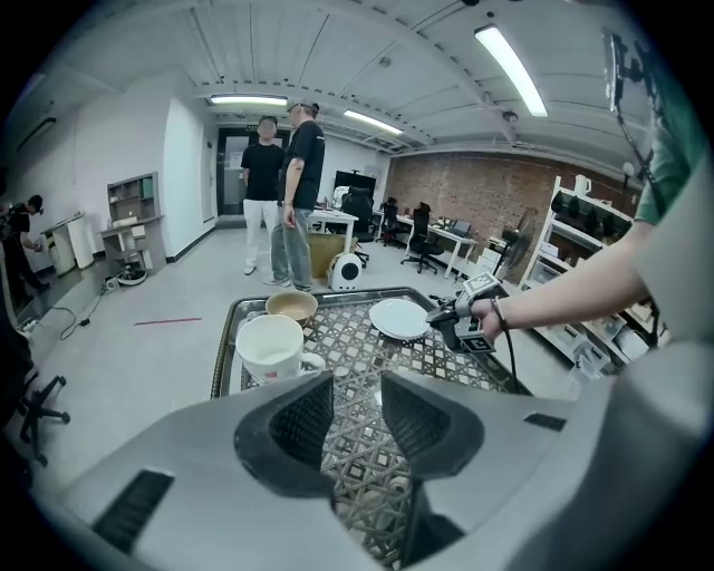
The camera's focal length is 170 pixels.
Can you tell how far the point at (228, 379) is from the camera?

24.6 cm

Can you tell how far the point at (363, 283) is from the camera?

212.4 cm

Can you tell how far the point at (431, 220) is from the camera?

366.1 cm

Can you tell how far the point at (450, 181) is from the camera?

302.8 cm

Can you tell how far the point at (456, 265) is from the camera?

312.6 cm

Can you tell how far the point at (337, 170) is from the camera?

412.9 cm

